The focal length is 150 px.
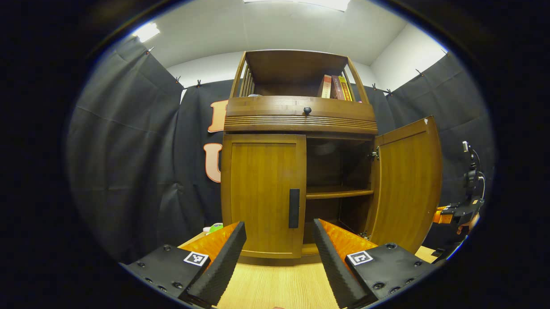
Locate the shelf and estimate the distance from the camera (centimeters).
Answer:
(339, 193), 45.1 centimeters

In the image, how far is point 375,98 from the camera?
3.016 feet

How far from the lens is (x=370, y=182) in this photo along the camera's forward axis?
1.579 feet

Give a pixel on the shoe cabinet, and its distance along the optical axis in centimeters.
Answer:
(301, 115), 48.4 centimeters

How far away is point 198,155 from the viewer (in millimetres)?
1017

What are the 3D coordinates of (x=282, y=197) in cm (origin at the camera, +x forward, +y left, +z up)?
(45.0, -2.5, -16.0)

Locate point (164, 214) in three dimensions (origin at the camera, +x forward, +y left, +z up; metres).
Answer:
(0.710, 0.804, -0.486)

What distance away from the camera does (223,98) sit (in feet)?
3.583

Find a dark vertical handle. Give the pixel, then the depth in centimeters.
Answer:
(294,208), 41.9 centimeters

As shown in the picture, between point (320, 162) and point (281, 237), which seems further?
point (320, 162)

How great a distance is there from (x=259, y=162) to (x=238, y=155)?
7.7 cm

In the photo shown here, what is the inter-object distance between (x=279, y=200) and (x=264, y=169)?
0.417 ft

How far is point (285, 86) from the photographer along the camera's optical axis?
94.8 centimetres

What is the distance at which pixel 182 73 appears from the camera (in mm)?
1328

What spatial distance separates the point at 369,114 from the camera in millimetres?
465

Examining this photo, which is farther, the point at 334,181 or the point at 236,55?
the point at 236,55

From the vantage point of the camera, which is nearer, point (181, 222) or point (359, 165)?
point (359, 165)

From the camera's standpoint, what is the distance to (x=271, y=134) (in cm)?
48.3

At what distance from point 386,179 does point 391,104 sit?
3.388 ft

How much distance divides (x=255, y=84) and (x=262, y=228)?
1.033m
